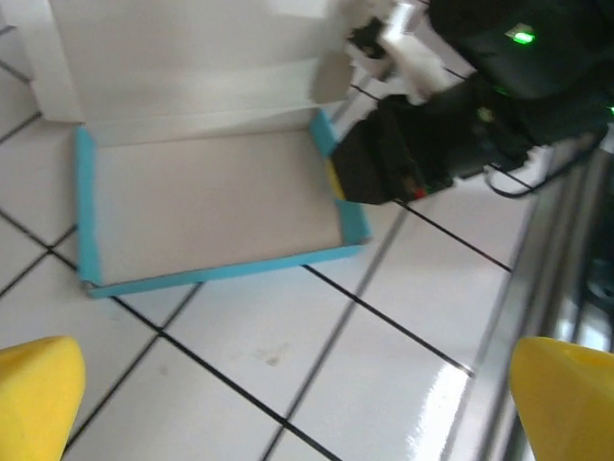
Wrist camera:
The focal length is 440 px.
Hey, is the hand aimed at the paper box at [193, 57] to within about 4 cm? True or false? False.
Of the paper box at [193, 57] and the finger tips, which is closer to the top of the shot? The paper box at [193, 57].
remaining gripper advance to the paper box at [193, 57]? About 254 mm.
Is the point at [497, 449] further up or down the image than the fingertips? Down.
